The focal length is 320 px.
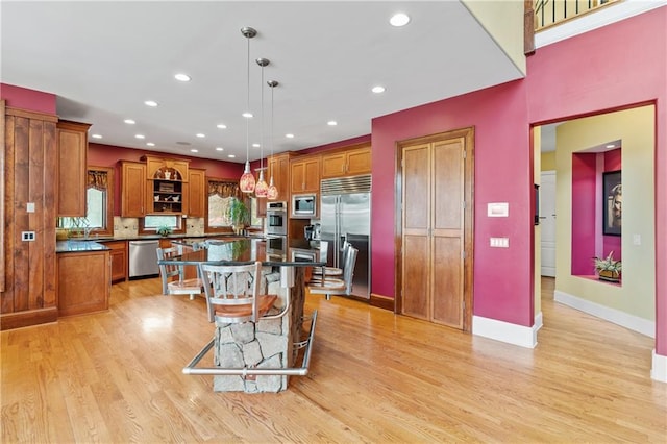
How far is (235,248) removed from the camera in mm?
3025

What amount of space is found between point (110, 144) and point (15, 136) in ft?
10.2

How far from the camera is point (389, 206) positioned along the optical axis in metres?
4.48

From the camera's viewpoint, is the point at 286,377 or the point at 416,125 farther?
the point at 416,125

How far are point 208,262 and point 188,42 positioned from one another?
71.9 inches

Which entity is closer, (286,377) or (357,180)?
(286,377)

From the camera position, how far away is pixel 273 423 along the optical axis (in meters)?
2.01

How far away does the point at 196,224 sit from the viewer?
7.79 meters

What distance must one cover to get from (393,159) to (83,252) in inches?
168

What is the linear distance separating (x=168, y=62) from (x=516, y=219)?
3.73 m

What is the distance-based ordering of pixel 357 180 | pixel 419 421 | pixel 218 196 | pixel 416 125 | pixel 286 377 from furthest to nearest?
pixel 218 196 → pixel 357 180 → pixel 416 125 → pixel 286 377 → pixel 419 421

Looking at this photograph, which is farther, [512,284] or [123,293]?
[123,293]

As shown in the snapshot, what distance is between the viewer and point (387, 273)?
4516 millimetres

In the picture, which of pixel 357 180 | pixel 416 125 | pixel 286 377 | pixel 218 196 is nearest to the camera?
pixel 286 377

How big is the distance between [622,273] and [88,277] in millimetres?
6855

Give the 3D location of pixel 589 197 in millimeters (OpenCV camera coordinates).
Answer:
(3936, -377, 4941)

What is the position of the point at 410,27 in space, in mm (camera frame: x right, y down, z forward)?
(572, -1451, 2398)

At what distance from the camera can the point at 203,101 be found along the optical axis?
3.92 metres

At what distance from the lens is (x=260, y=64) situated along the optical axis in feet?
9.63

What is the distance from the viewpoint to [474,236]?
366 centimetres

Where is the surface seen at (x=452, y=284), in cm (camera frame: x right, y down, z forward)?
(142, 74, 381)

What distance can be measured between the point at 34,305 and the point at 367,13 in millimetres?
4696

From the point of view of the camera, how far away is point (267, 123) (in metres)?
4.82
